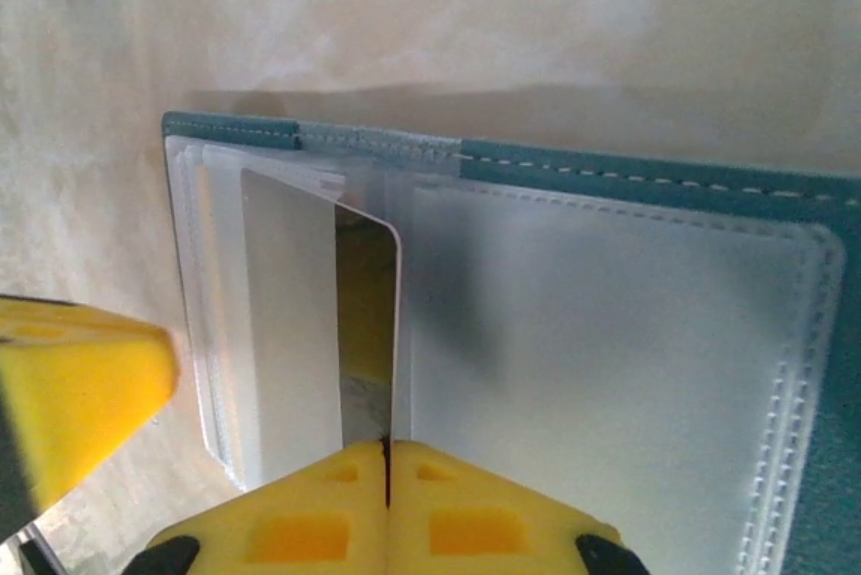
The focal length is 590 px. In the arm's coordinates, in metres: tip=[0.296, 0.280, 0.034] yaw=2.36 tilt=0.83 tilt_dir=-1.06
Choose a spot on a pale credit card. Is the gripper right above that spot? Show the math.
Pale credit card: at (366, 313)
Where the gripper would land: (458, 430)
Offset right in the picture ≈ -0.020 m
Offset up in the picture ≈ 0.018 m
Picture right, in the arm's axes = (cos(yaw), sin(yaw)) = (cos(2.36), sin(2.36)) = (-0.710, 0.704)
Picture up, in the arm's axes = (-sin(yaw), cos(yaw)) = (-0.704, -0.710)
Move = offset right × picture right + offset up × picture up = -0.020 × (-0.710, 0.704) + 0.018 × (-0.704, -0.710) = (0.002, -0.027) m
New position = tip + move = (0.296, 0.280) + (0.002, -0.027) = (0.298, 0.253) m
Length of the move = √(0.002² + (-0.027)²) = 0.027 m
Lined up (within 0.02 m)? 0.027 ≥ 0.02, so no
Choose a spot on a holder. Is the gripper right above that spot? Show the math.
Holder: at (608, 380)
Where the gripper would land: (458, 430)
Offset right in the picture ≈ 0.026 m
Offset up in the picture ≈ 0.018 m
Picture right, in the arm's axes = (cos(yaw), sin(yaw)) = (cos(2.36), sin(2.36)) = (-0.710, 0.704)
Picture up, in the arm's axes = (-sin(yaw), cos(yaw)) = (-0.704, -0.710)
Move = offset right × picture right + offset up × picture up = 0.026 × (-0.710, 0.704) + 0.018 × (-0.704, -0.710) = (-0.031, 0.006) m
New position = tip + move = (0.296, 0.280) + (-0.031, 0.006) = (0.265, 0.286) m
Length of the move = √((-0.031)² + 0.006²) = 0.032 m
Lined up (within 0.02 m)? 0.032 ≥ 0.02, so no
